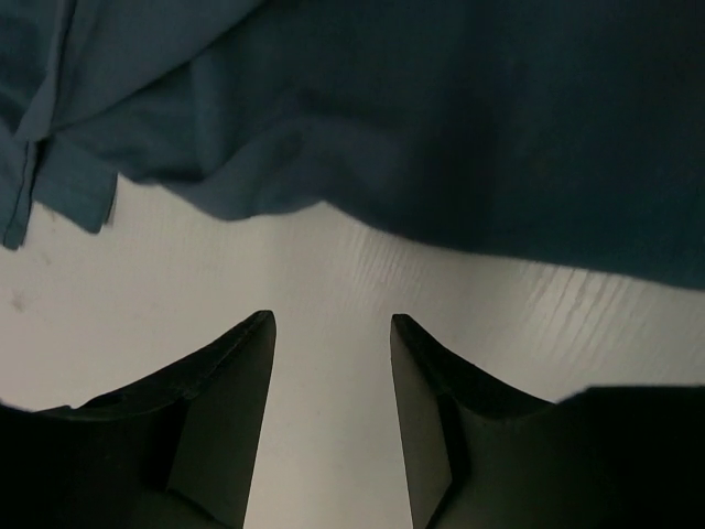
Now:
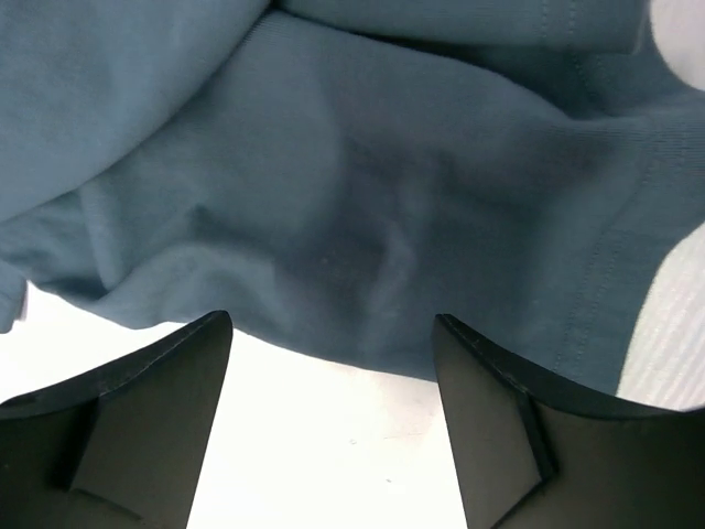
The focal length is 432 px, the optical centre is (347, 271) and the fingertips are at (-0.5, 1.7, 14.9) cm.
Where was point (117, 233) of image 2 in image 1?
[223, 112]
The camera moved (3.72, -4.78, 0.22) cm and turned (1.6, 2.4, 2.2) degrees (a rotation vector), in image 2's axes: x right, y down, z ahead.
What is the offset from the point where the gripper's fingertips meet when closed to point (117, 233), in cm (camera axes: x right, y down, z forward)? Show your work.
Same point in image 1: (223, 112)
Lens distortion: small
Without the rotation = (223, 112) rotated by (-1.6, -2.4, -2.2) degrees = (199, 129)
Shift in y = 129 − 233 = -104 px
Pixels from centre = 129 − 271 = -142 px
Depth = (focal length × move down − pixels from centre × move ahead) / shift = (432 × (-4.78) − (-142) × 0.22) / (-104) = (-2064.96 − (-31.24)) / (-104) = -2033.72 / (-104) = 19.6 cm
Right of the camera = (x − centre x) × depth / focal length = (117 − 347) × 19.6 / 432 = -10.4 cm
Down from the camera = (y − centre y) × depth / focal length = (233 − 271) × 19.6 / 432 = -1.7 cm
Offset = (right, down, depth) − fingertips = (-10.4, -1.7, 19.6) − (-0.5, 1.7, 14.9) = (-9.9, -3.4, 4.7) cm
Between the fingers? no
